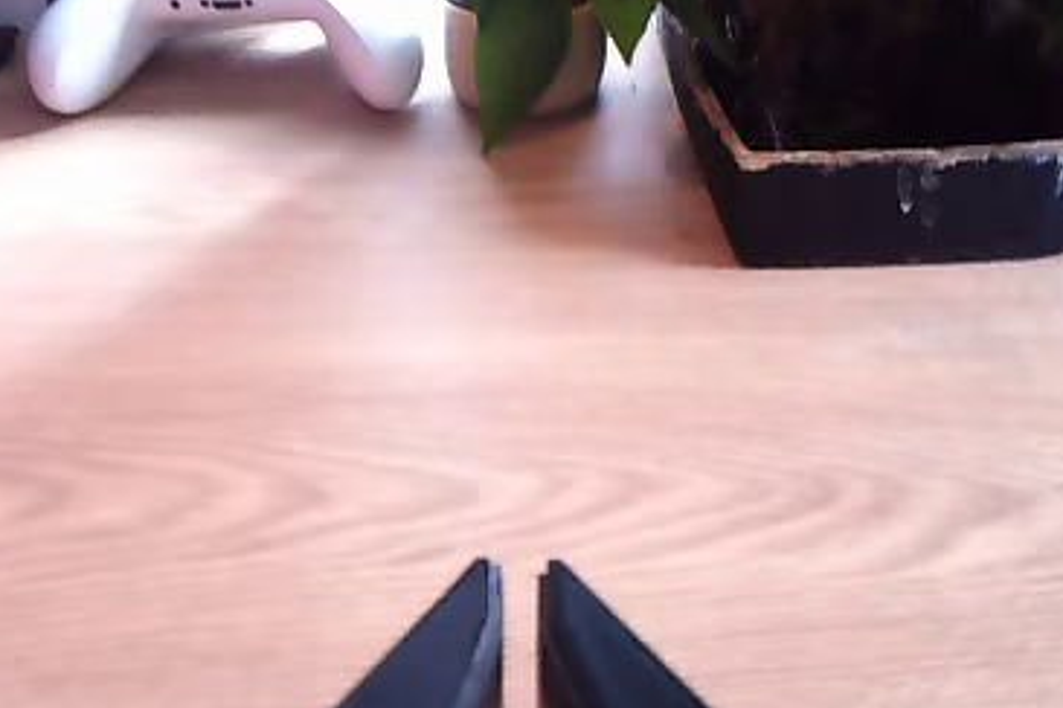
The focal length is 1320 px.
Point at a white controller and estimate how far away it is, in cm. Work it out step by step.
Pixel: (103, 27)
Edge pixels: (38, 23), (407, 19)
Apparent span = √((407 - 38)² + (23 - 19)²) = 369 px
Physical span ≈ 15.0 cm
Depth = focal length · physical span / apparent span = 1320 · 15.0 / 369 = 53.7 cm
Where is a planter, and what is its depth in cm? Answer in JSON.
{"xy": [1012, 198], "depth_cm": 40.7}
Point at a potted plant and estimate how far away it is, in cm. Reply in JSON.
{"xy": [895, 100], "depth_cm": 47.7}
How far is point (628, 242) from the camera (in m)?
0.44
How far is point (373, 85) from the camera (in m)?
0.52
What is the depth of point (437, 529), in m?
0.33
